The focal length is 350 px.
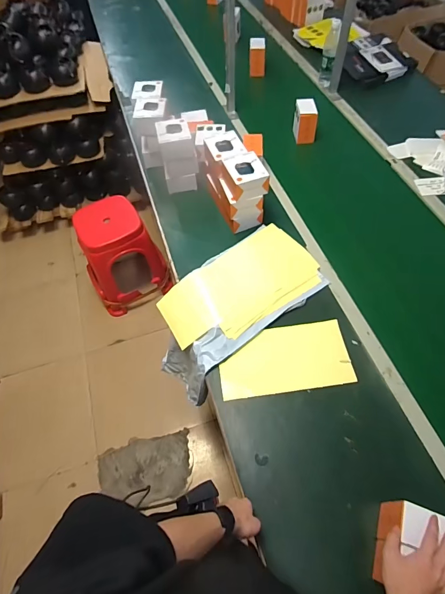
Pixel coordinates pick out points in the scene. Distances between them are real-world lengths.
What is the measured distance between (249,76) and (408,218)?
0.968 meters

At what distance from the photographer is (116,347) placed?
1.591 metres

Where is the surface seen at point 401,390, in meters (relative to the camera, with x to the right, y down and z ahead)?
(0.401, 0.209, 0.778)

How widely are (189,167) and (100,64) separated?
3.795 ft

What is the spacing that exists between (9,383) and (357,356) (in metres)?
1.435

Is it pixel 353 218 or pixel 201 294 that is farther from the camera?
pixel 353 218

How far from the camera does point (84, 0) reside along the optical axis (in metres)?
1.942

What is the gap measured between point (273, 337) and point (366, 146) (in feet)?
2.465

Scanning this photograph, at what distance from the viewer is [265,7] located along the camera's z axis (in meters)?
1.805

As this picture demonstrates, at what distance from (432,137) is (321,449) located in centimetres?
112.9

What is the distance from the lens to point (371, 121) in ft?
4.283

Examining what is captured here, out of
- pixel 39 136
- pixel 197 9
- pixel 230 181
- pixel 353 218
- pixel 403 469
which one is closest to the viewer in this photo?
pixel 403 469

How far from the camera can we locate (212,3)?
70.51 inches

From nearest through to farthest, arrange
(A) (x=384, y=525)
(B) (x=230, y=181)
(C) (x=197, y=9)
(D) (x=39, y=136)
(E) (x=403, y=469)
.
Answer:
(A) (x=384, y=525)
(E) (x=403, y=469)
(B) (x=230, y=181)
(D) (x=39, y=136)
(C) (x=197, y=9)

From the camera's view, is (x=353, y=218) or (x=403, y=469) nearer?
(x=403, y=469)

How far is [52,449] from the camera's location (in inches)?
53.95

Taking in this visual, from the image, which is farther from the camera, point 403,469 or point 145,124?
point 145,124

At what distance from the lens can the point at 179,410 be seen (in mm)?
1435

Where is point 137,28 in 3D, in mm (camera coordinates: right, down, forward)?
(-420, -1328, 1719)

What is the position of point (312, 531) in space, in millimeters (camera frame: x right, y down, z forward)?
(170, 445, 658)

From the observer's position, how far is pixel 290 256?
964 mm

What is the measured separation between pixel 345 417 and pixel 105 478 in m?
0.993

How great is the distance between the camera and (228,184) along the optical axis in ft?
3.064
